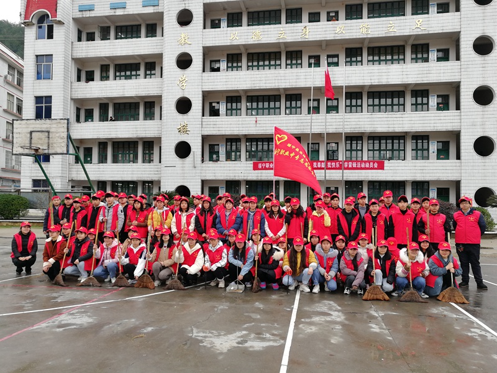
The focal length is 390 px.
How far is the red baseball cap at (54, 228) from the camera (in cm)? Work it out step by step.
Edges: (48, 229), (60, 229)
Actual span: about 24.8 cm
Span in pixels = 60 - 48 = 12 px
Distance from the camera = focal length * actual span / span in pixels = 390 * 24.8 / 12 = 806.0 cm
